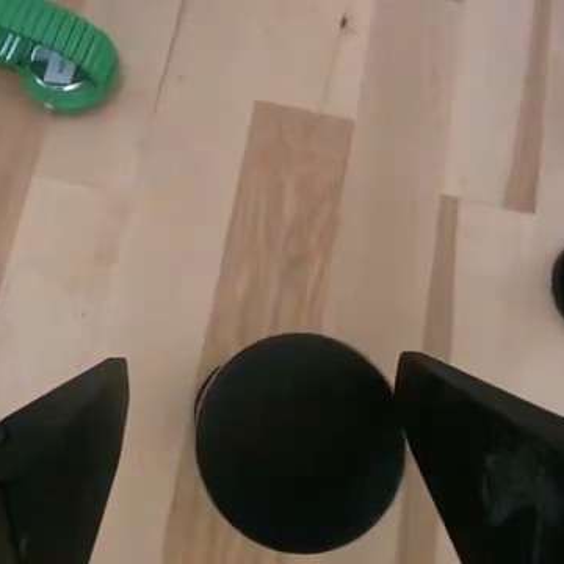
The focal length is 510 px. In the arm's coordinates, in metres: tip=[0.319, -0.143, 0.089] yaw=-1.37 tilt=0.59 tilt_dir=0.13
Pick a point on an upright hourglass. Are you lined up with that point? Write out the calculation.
Upright hourglass: at (300, 442)
Going straight down, the gripper lands at: (269, 375)
Error right in the picture ~ 0.006 m
Error up in the picture ~ -0.015 m
Picture right, in the arm's axes = (cos(yaw), sin(yaw)) = (cos(-1.37), sin(-1.37)) = (0.199, -0.980)
Picture up, in the arm's axes = (-sin(yaw), cos(yaw)) = (0.980, 0.199)
Move = error right * picture right + error up * picture up = 0.006 * (0.199, -0.980) + (-0.015) * (0.980, 0.199) = (-0.014, -0.009) m
New position = tip + move = (0.319, -0.143) + (-0.014, -0.009) = (0.305, -0.152) m
Distance to move = sqrt((-0.014)**2 + (-0.009)**2) = 0.017 m
Lined up (within 0.02 m)? 0.017 < 0.02, so yes
